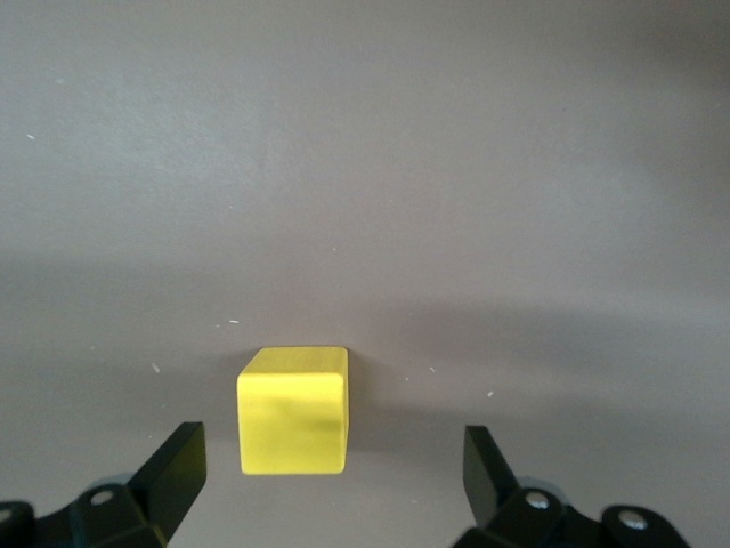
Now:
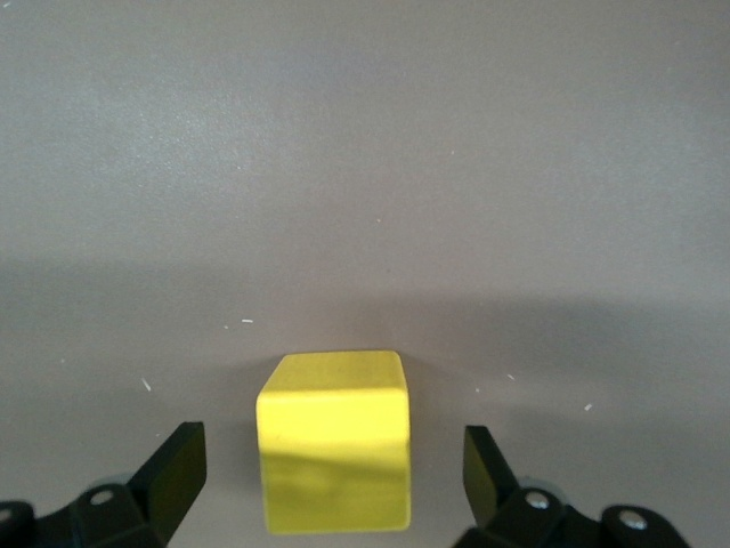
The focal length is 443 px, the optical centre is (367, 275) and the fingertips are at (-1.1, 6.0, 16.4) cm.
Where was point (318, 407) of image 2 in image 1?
[281, 385]
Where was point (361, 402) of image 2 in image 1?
[310, 382]
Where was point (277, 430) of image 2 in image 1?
[251, 401]
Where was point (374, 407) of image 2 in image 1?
[321, 386]
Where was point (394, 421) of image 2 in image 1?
[333, 397]
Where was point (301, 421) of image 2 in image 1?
[268, 395]
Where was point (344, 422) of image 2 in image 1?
[299, 396]
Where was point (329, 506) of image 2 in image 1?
[287, 455]
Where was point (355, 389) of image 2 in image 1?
[308, 373]
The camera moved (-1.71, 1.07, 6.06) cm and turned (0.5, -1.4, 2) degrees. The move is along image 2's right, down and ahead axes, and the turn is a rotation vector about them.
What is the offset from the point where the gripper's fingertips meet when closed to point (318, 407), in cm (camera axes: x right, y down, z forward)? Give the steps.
Same point in image 1: (281, 385)
Lens distortion: small
Without the rotation = (281, 385) rotated by (-0.5, 1.4, -2) degrees = (296, 391)
Parallax in x = 296 - 318 = -22 px
Pixels from centre = 296 - 367 = -71 px
Depth = (focal length * move right - pixels from centre * move ahead) / parallax = (443 * (-1.71) - (-71) * 6.06) / (-22) = (-757.53 - (-430.26)) / (-22) = -327.27 / (-22) = 14.9 cm
Right of the camera = (x - centre x) * depth / focal length = (318 - 367) * 14.9 / 443 = -1.6 cm
Down from the camera = (y - centre y) * depth / focal length = (407 - 275) * 14.9 / 443 = 4.4 cm
Offset = (right, down, depth) - fingertips = (-1.6, 4.4, 14.9) - (-1.1, 6.0, 16.4) = (-0.5, -1.6, -1.5) cm
Between the fingers? maybe
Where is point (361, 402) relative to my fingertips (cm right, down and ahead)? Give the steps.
Same point in image 1: (310, 382)
Lens distortion: small
Without the rotation = (310, 382) rotated by (-0.5, 1.4, -2) degrees = (325, 388)
Parallax in x = 325 - 361 = -36 px
Pixels from centre = 325 - 367 = -42 px
Depth = (focal length * move right - pixels from centre * move ahead) / parallax = (443 * (-1.71) - (-42) * 6.06) / (-36) = (-757.53 - (-254.52)) / (-36) = -503.01 / (-36) = 14.0 cm
Right of the camera = (x - centre x) * depth / focal length = (361 - 367) * 14.0 / 443 = -0.2 cm
Down from the camera = (y - centre y) * depth / focal length = (402 - 275) * 14.0 / 443 = 4.0 cm
Offset = (right, down, depth) - fingertips = (-0.2, 4.0, 14.0) - (-1.1, 6.0, 16.4) = (0.9, -2.0, -2.4) cm
Between the fingers? no
